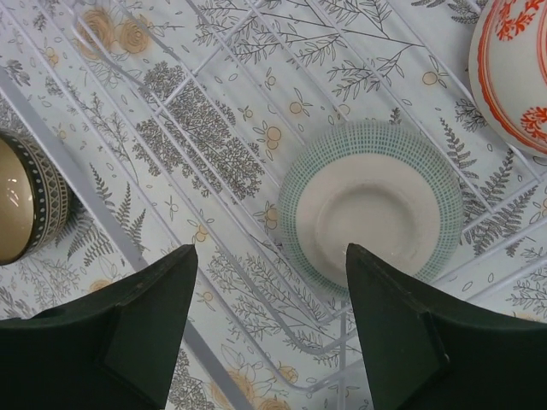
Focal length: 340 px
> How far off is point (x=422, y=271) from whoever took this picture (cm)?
16.4 cm
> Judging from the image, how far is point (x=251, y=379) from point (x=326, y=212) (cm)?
19.5 cm
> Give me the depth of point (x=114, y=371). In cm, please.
7.3 cm
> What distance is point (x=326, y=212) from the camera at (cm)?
16.1 cm
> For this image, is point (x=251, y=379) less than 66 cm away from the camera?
yes
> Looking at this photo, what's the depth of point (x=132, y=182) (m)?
0.286 m
